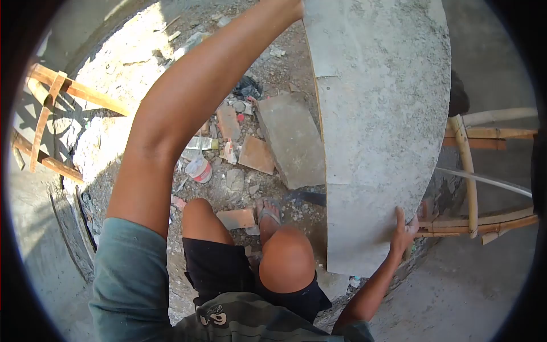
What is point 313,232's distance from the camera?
0.772 meters

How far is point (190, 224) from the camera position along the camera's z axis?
45.4cm

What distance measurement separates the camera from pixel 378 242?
0.466m

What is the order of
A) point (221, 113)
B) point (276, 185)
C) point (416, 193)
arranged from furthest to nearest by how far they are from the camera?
point (276, 185) → point (221, 113) → point (416, 193)

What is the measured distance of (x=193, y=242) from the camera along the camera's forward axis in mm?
452

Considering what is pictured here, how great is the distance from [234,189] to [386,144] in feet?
1.979

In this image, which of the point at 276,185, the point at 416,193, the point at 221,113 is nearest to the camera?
the point at 416,193

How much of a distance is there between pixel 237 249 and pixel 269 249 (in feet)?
0.872

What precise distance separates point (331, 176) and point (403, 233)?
0.761 ft

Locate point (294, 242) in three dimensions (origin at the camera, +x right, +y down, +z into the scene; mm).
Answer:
(28, 119, 290)

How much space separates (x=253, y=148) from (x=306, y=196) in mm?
311

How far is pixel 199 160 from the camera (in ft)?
2.168

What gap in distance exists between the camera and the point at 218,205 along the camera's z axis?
71.4cm

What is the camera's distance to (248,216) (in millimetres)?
682

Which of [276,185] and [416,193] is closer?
[416,193]

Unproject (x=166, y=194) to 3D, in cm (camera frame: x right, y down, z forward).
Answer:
(-11.5, 2.2, 15.5)

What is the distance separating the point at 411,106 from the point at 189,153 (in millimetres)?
735

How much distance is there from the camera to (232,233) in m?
0.725

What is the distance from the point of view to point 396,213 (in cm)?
34.0

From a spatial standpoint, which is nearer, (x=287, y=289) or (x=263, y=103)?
(x=287, y=289)

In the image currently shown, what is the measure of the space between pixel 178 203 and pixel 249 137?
16.93 inches

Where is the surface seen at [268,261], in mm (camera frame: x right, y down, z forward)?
(-17, 160, 292)
